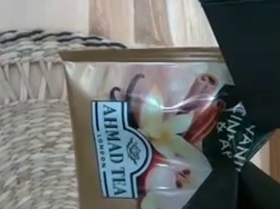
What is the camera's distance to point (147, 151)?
0.119 meters

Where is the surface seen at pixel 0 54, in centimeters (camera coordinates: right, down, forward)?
(-11.2, -4.1, 32.1)

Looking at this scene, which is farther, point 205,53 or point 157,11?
point 157,11

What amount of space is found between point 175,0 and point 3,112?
200mm

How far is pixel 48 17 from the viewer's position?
344mm

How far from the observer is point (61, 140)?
31.6cm

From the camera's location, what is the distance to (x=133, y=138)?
0.120m

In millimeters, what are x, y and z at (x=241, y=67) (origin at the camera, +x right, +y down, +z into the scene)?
(26, -10, 91)

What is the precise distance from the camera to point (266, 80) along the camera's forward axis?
90mm

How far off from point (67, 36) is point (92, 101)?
0.760ft

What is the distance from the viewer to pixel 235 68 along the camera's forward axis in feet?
0.301

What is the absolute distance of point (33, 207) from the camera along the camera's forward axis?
29.7 centimetres

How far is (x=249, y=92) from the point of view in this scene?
0.093 meters

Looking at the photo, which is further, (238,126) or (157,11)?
(157,11)

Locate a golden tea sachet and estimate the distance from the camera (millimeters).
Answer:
(145, 144), 119 millimeters

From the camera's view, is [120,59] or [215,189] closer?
[215,189]

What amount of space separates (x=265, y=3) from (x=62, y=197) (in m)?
0.259

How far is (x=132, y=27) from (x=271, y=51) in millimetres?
285
